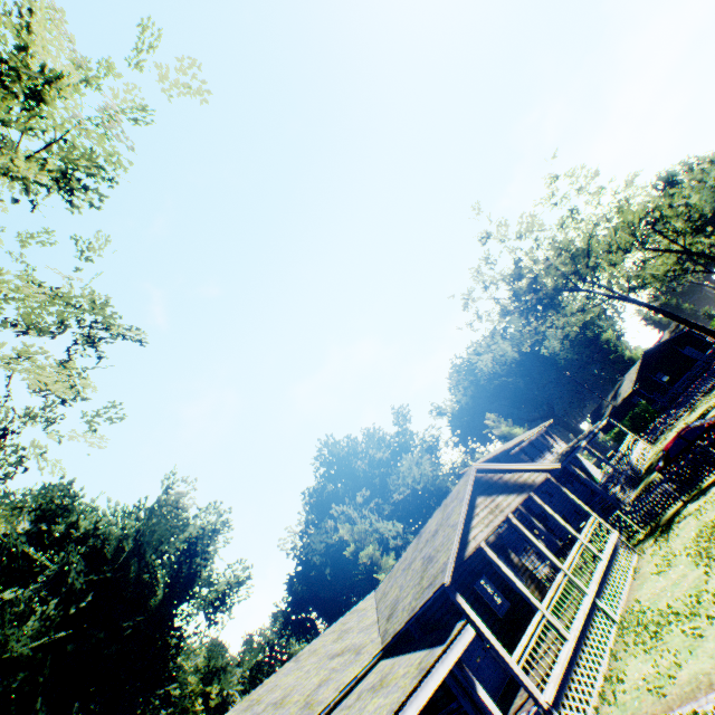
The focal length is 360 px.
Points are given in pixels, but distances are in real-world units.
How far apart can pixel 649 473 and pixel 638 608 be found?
19194mm

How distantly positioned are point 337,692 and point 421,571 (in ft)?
14.2

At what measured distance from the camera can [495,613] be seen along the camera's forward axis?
16266mm

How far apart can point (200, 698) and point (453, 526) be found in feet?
215

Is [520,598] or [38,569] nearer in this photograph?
[520,598]

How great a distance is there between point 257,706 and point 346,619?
5570mm

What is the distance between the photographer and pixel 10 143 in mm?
5266

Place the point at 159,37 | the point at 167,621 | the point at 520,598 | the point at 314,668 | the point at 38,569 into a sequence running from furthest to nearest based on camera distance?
the point at 167,621
the point at 38,569
the point at 520,598
the point at 314,668
the point at 159,37

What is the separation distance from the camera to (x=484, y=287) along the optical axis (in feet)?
117

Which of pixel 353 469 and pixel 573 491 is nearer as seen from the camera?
pixel 573 491

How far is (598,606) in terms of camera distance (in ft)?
40.9

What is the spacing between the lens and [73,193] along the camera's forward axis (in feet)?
24.3

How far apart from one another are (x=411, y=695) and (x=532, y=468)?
11.8 metres

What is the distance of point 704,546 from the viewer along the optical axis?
11289 millimetres

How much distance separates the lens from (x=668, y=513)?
1650 centimetres

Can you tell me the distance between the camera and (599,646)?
36.7 ft

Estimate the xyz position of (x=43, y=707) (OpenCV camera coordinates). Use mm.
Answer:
(-22281, 24814, 25328)

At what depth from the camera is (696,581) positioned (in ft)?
33.7

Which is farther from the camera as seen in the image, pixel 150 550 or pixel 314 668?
pixel 150 550

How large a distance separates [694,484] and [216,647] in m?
69.2

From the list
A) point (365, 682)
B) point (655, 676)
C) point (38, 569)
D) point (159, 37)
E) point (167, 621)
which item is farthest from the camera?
point (167, 621)

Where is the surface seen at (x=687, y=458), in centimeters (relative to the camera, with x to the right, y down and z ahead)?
(1463, 448, 1584)

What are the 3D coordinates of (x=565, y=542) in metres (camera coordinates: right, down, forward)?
(9.96, 8.84, 17.09)
